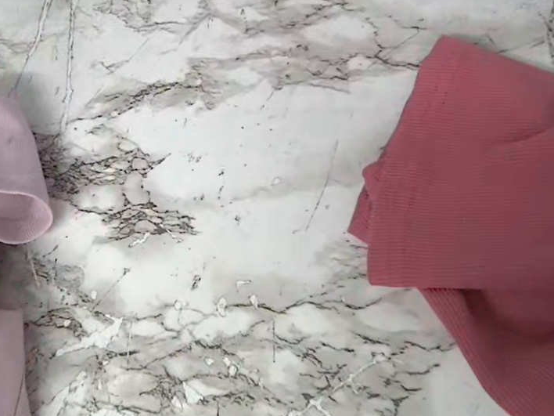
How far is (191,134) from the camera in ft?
1.116

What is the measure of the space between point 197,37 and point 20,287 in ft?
0.669

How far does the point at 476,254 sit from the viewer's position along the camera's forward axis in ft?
0.791

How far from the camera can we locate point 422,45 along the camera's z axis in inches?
12.68

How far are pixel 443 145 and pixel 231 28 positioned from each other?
16.8 centimetres

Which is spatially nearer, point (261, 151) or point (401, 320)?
point (401, 320)

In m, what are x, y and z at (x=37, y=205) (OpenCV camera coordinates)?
(-0.159, -0.002, 0.323)

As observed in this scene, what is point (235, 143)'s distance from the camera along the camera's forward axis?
330 millimetres

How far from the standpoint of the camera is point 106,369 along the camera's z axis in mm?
298

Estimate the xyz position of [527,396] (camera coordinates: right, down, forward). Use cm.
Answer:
(8.6, 6.3, 21.2)

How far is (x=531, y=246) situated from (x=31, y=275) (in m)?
0.285

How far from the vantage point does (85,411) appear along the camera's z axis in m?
0.292

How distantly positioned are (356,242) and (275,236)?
1.73 inches

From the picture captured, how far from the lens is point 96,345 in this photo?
1.000 feet

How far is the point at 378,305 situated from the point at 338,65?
13.9 cm

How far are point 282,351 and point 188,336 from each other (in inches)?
2.11

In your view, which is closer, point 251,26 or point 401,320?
point 401,320

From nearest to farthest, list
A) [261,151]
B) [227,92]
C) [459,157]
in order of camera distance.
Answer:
[459,157]
[261,151]
[227,92]

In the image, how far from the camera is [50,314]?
31.9 centimetres

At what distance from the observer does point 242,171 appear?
0.322 meters

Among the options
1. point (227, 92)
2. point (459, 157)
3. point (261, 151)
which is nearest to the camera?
point (459, 157)

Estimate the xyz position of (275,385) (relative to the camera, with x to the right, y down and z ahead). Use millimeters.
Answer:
(-4, 84, 275)
